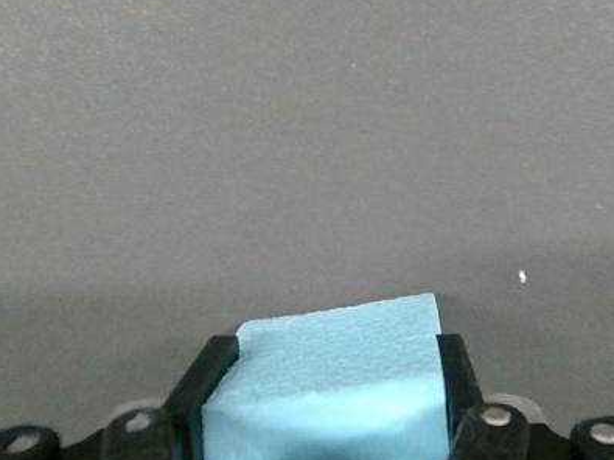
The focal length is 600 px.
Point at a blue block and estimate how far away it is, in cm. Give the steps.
Location: (324, 406)
Endpoints: (203, 432), (447, 408)
Apparent size = √((447 - 203)² + (432 - 408)²) = 245 px
True size ≈ 5.1 cm
Depth = focal length · true size / apparent size = 600 · 5.1 / 245 = 12.5 cm
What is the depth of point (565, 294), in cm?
17.9
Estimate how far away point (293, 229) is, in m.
0.178
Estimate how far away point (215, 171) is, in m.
0.177
